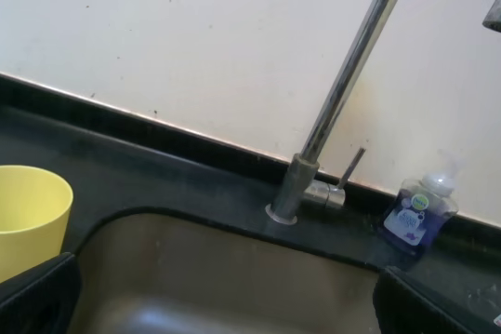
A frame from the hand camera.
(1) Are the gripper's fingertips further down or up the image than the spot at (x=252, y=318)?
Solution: up
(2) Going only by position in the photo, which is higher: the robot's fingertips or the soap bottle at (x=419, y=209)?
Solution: the soap bottle at (x=419, y=209)
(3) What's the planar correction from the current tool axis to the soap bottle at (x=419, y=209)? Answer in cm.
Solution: 26.3 cm to the right, 17.2 cm down
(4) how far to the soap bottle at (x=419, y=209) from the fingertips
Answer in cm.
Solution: 42.2 cm
